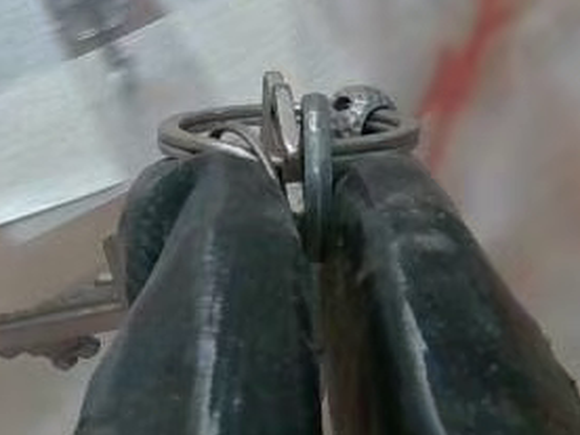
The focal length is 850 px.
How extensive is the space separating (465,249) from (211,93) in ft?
0.439

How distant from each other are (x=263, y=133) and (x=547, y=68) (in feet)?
0.455

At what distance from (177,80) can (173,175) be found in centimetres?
10.8

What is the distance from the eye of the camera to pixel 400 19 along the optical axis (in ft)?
0.675

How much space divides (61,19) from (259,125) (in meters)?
0.103

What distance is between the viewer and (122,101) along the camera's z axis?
0.192 metres

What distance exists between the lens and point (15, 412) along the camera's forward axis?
19.7cm

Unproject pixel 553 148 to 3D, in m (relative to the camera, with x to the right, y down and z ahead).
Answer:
(0.069, -0.018, 0.220)

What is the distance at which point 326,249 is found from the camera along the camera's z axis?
0.280ft

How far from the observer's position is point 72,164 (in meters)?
0.192

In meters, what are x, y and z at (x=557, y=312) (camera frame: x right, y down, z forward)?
(0.072, 0.025, 0.227)

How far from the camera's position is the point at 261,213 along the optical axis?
0.246 ft

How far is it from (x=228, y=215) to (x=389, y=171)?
2.0cm

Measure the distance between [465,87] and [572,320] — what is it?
0.231 ft

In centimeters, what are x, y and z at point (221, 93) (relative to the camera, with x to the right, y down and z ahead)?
(-1.6, -3.0, 19.7)

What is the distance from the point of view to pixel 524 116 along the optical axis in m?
0.217

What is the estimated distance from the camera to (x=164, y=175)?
0.092 m

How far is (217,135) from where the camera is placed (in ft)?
0.332
